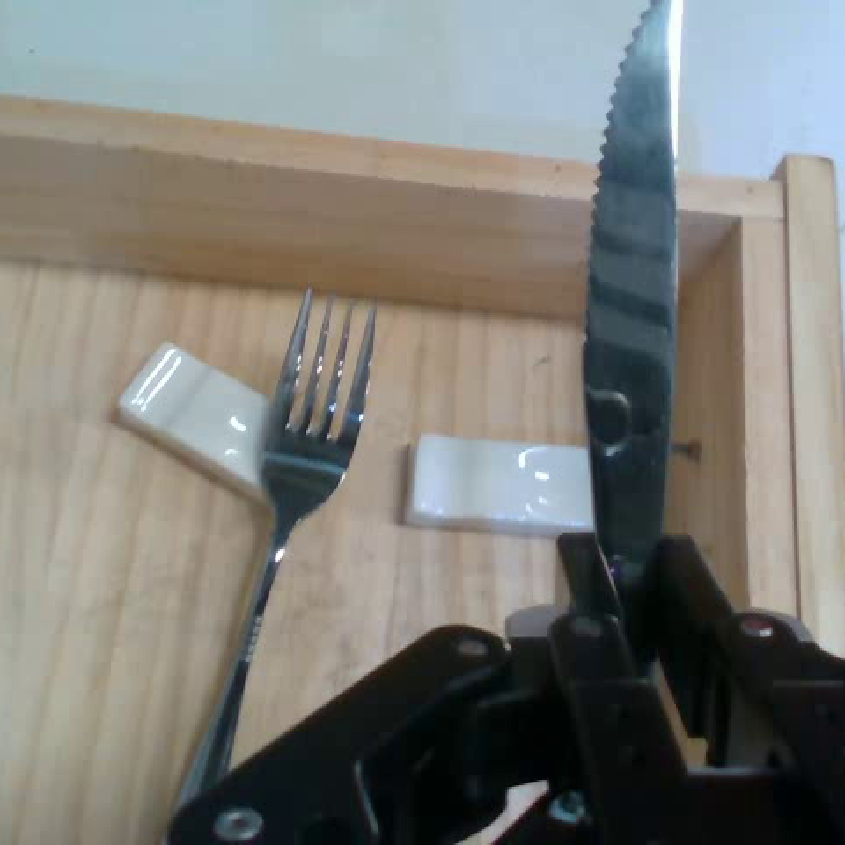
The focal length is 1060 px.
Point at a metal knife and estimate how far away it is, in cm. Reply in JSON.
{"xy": [632, 273], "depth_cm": 16.9}
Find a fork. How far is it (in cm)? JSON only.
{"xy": [303, 458], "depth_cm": 38.5}
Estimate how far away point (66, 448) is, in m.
0.405
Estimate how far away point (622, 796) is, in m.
0.099
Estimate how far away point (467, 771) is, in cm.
13.2
